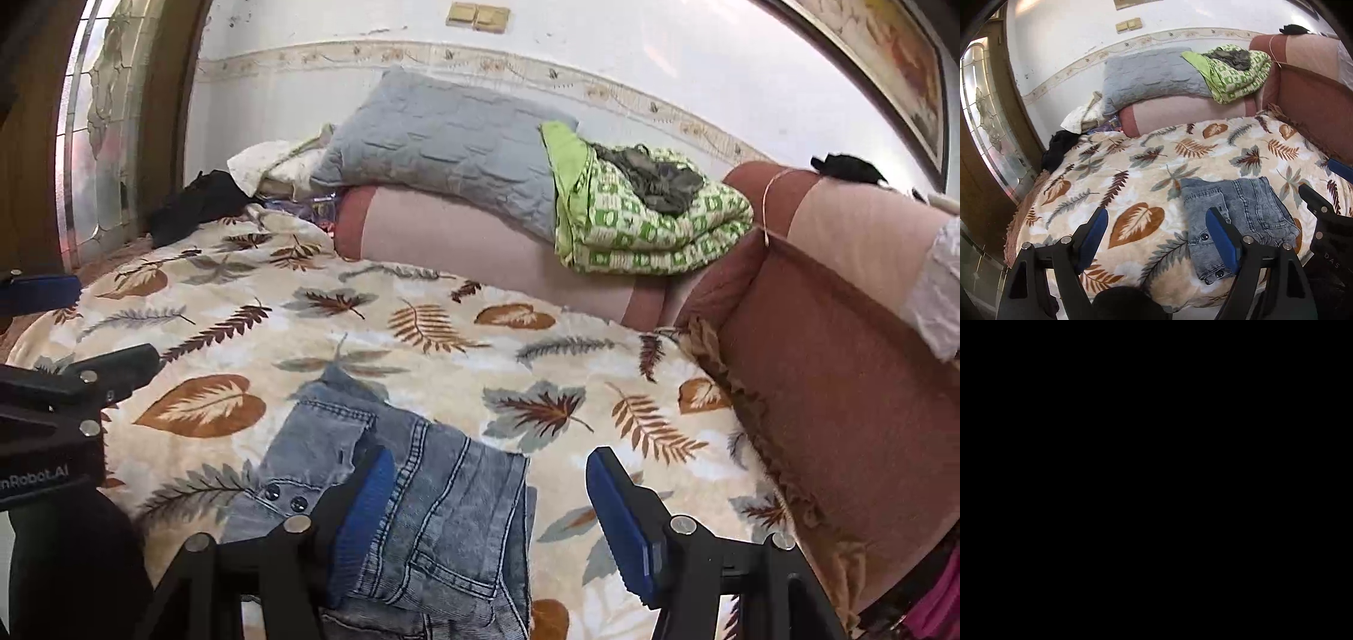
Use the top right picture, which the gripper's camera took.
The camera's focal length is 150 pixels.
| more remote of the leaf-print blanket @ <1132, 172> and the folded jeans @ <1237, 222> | The leaf-print blanket |
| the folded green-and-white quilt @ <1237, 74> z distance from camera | 0.54 m |
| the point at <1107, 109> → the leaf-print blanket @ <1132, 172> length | 0.44 m |
